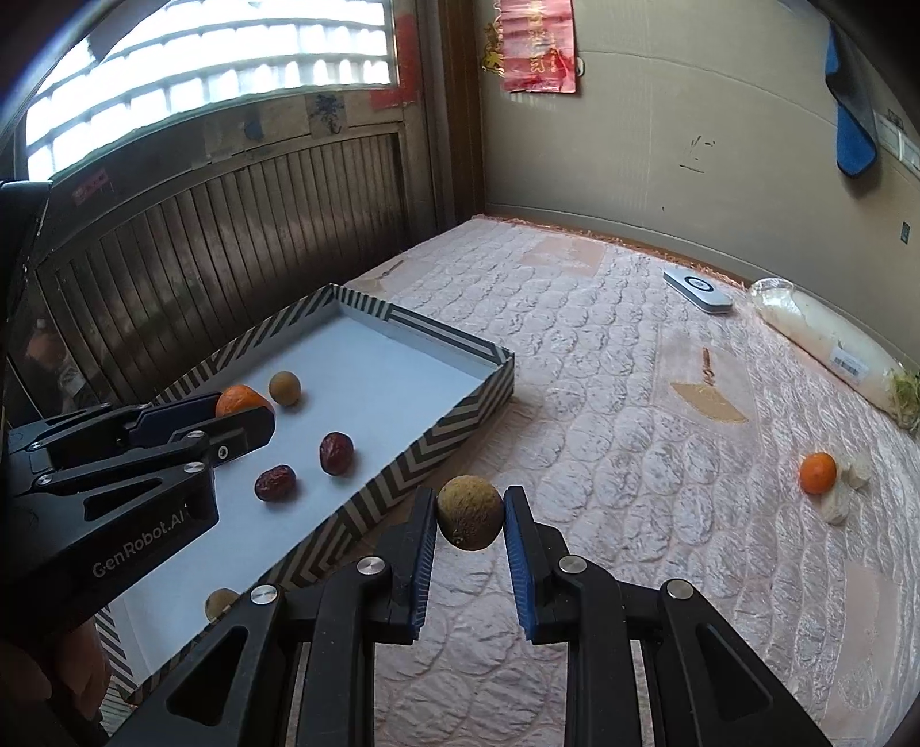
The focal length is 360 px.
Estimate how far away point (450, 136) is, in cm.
58.4
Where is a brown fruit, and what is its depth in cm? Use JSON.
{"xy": [337, 450], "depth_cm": 20.5}
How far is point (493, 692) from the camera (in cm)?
12.1
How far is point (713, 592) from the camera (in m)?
0.139
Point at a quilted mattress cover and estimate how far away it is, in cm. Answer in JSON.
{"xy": [656, 488], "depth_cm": 19.2}
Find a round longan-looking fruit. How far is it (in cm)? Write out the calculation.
Location: (471, 509)
Edges: (470, 475), (470, 550)
Apparent span = 550 − 475 = 75 px
Real span ≈ 2.5 cm
Distance = focal length × real span / apparent span = 360 × 2.5 / 75 = 12.0 cm
